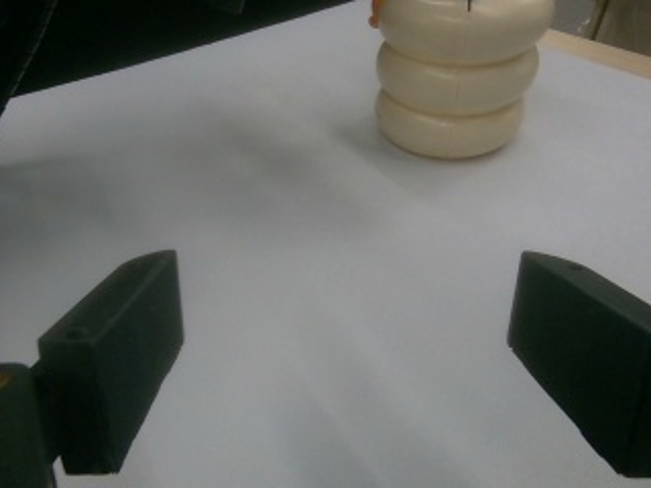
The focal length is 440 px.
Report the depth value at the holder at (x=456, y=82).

262 mm

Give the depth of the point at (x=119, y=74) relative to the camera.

438 mm

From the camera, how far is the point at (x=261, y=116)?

362 mm

